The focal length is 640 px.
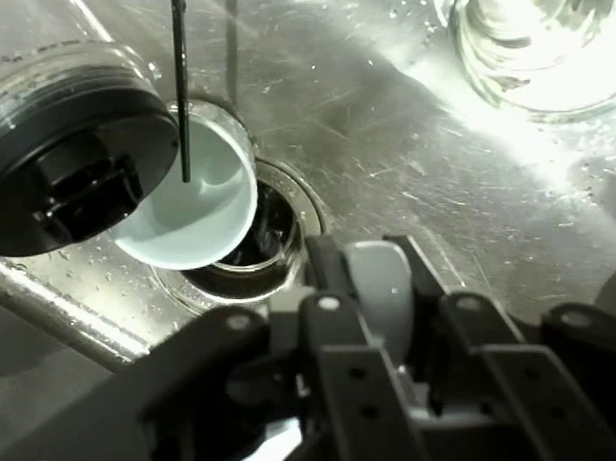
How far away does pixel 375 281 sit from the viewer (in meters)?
0.148

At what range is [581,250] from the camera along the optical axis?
0.413 meters

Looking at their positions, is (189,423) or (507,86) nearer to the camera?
(189,423)

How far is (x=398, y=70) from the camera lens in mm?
373

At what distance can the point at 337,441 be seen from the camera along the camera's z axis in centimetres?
8.3

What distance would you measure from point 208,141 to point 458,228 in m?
0.169

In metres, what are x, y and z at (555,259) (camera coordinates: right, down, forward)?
(0.153, 0.018, 0.416)

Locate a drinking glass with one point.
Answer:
(577, 10)

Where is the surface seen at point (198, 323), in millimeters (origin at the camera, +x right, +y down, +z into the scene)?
(-21, 18, 121)

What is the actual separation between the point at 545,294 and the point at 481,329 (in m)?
0.326

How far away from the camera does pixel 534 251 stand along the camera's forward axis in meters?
0.414

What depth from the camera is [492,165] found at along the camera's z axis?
394mm

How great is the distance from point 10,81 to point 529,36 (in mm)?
249

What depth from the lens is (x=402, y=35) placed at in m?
0.365

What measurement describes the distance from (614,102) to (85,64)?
205 millimetres

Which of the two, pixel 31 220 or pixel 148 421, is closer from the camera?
pixel 148 421

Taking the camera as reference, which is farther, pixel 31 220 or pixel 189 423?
pixel 31 220

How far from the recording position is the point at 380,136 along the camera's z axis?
15.33 inches
